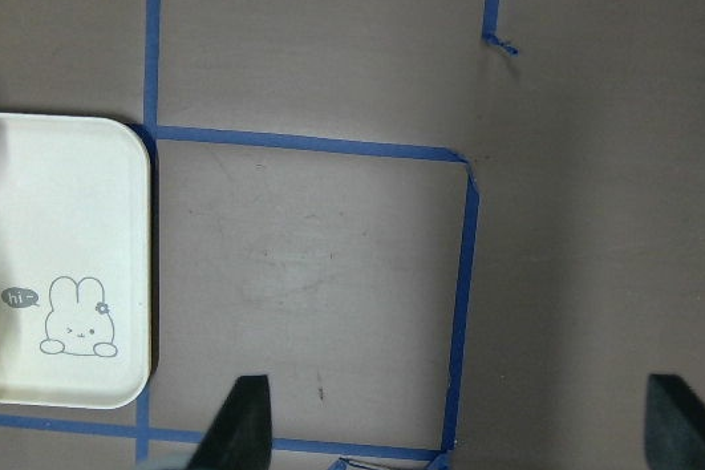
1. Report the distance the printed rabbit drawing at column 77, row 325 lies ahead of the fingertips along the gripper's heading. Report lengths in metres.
The axial distance from the jaws to the printed rabbit drawing at column 77, row 325 is 0.301 metres.
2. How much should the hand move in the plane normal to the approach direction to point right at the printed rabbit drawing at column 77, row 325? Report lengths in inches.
To center the printed rabbit drawing at column 77, row 325 on the tool axis, the gripper moves 10.8 inches to the left and 4.0 inches down.
